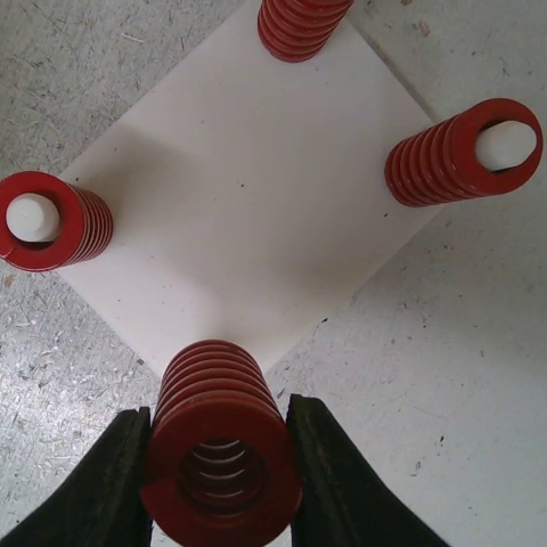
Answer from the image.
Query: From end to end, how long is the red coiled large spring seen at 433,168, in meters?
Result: close to 0.059m
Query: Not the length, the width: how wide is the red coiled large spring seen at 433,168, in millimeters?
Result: 28mm
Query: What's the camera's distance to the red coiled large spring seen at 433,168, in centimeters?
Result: 15.1cm, roughly.
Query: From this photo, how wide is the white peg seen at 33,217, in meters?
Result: Maybe 0.014m.
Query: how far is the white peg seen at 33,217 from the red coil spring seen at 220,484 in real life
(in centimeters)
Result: Roughly 8.7cm.
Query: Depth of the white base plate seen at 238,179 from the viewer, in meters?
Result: Maybe 0.198m.
